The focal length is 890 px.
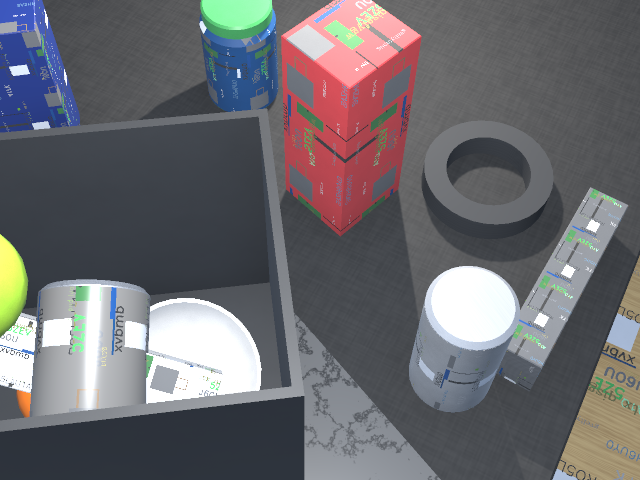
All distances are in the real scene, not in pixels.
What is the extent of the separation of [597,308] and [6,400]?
0.488 m

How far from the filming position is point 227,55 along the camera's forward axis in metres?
0.785

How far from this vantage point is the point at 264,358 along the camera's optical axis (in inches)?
28.26

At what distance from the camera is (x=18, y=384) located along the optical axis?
1.896 ft

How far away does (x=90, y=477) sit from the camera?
53.4 cm

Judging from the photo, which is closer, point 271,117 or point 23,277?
point 23,277

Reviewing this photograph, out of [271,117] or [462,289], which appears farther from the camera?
[271,117]

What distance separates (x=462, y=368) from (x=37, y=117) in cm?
41.6

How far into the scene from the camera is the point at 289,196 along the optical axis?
0.808m

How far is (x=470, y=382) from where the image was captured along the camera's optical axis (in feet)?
2.121

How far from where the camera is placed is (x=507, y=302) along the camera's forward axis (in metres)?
0.614

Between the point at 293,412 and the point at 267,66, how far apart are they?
1.357 feet

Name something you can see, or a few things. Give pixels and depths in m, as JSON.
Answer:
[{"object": "can", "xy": [89, 346], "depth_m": 0.558}]

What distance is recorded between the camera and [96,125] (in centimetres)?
56.6

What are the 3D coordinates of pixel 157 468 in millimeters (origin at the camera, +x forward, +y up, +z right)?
(536, -138, -98)

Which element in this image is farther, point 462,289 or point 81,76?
point 81,76

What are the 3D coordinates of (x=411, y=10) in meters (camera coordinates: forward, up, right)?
(0.938, 0.243, 0.097)

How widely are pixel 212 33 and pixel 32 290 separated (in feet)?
0.881
